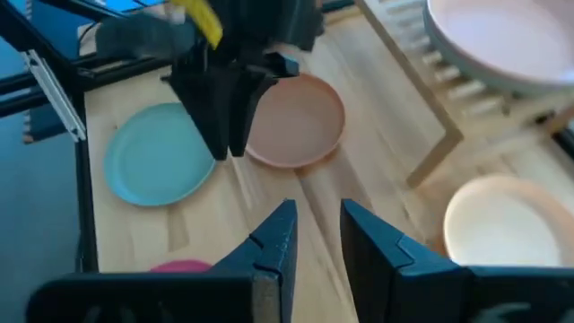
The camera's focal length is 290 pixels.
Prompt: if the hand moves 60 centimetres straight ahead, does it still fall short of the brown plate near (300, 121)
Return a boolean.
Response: false

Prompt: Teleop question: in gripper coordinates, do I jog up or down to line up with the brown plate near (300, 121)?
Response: down

